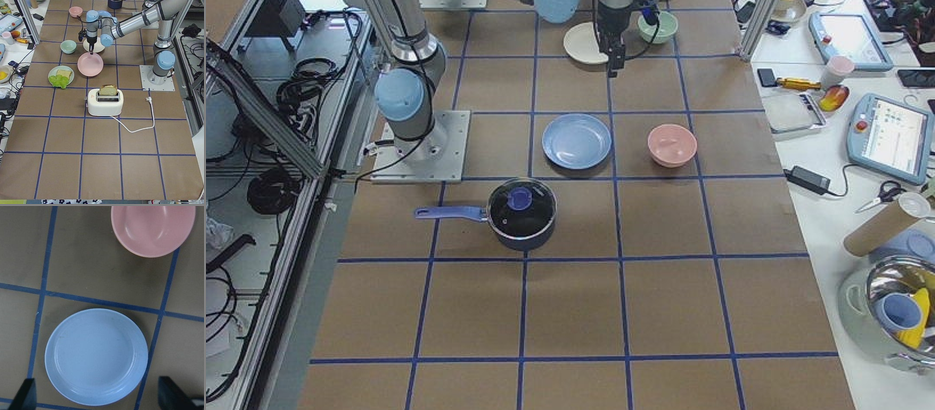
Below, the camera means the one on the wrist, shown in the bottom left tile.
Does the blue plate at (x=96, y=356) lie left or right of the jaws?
right
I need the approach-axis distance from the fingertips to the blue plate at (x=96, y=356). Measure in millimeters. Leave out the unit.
247
